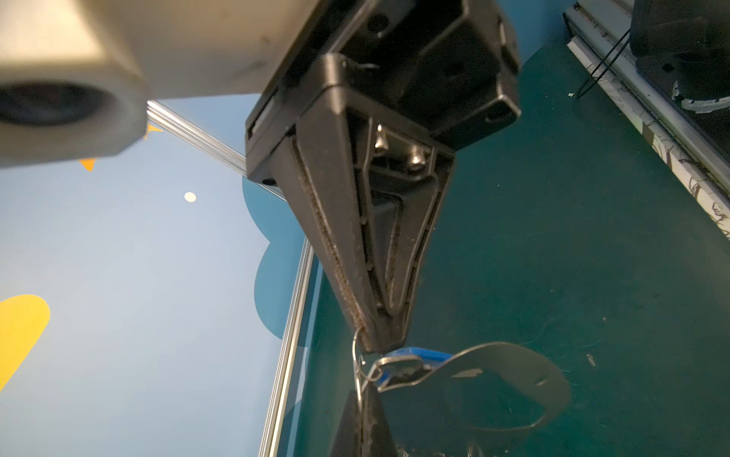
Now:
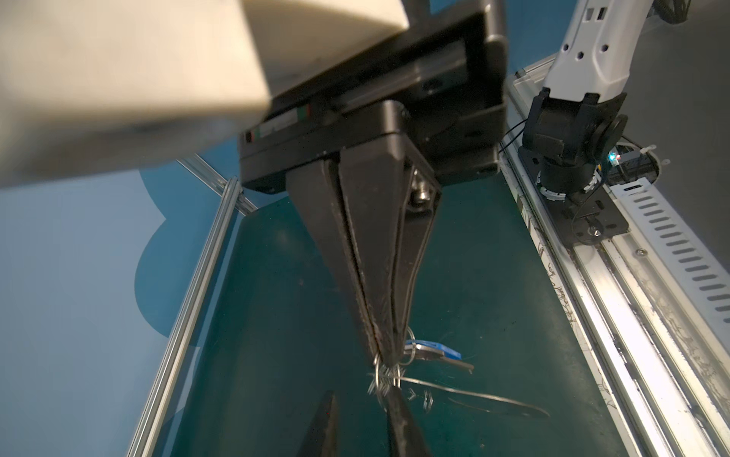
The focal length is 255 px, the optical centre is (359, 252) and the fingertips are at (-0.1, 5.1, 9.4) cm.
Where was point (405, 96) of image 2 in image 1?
[361, 49]
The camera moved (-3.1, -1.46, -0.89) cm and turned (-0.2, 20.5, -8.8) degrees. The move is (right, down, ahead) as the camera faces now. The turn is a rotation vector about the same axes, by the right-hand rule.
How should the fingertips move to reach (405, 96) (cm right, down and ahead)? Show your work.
Match in image 1: (361, 49)
Lens distortion: small
Without the rotation = (361, 49) rotated by (0.2, -20.5, 8.8) degrees = (300, 35)
Shift in x = 300 − 405 = -105 px
Pixels from centre = 300 − 359 = -59 px
Depth = (focal length × move right − pixels from centre × move ahead) ÷ shift = (255 × (-3.1) − (-59) × (-0.89)) ÷ (-105) = (-790.5 − 52.51) ÷ (-105) = -843.01 ÷ (-105) = 8.0 cm
Right of the camera ≈ 1.5 cm
Down from the camera ≈ -4.6 cm
Offset = (right, down, depth) − fingertips = (1.5, -4.6, 8.0) − (-0.1, 5.1, 9.4) = (1.6, -9.7, -1.4) cm
Is that point where the fingertips would close? no
